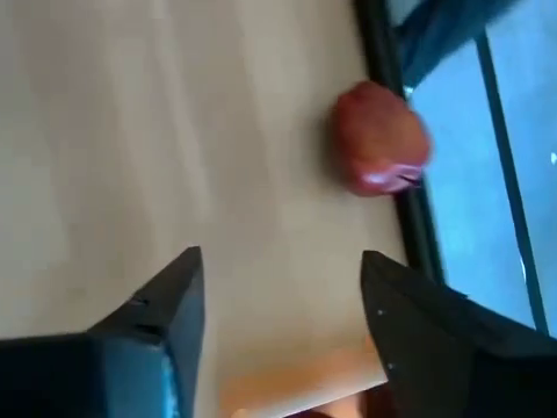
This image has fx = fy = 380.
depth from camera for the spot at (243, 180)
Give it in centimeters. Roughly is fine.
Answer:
26 cm
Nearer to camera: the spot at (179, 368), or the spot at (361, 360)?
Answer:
the spot at (179, 368)
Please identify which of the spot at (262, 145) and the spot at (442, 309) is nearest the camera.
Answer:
the spot at (442, 309)
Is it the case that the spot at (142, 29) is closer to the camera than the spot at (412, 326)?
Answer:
no
